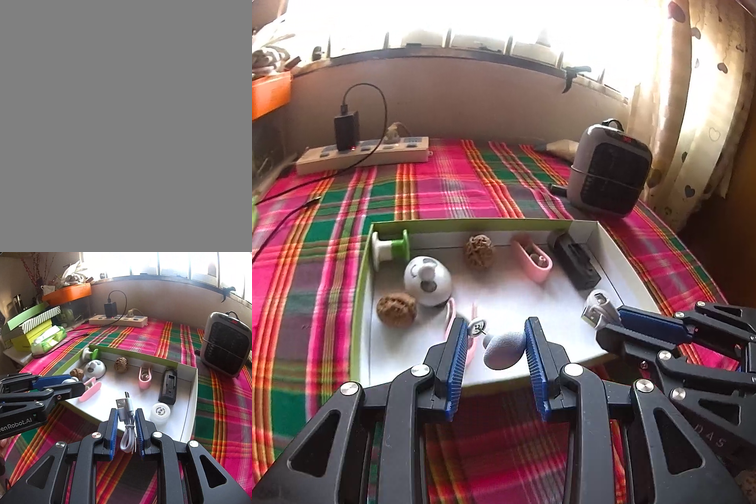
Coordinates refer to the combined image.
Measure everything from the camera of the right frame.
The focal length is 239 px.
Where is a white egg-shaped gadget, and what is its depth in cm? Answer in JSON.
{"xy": [427, 277], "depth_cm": 17.6}
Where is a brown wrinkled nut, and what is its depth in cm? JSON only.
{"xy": [396, 306], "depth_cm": 15.0}
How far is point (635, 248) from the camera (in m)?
0.302
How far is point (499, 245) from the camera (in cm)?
24.4
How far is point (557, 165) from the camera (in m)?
0.469
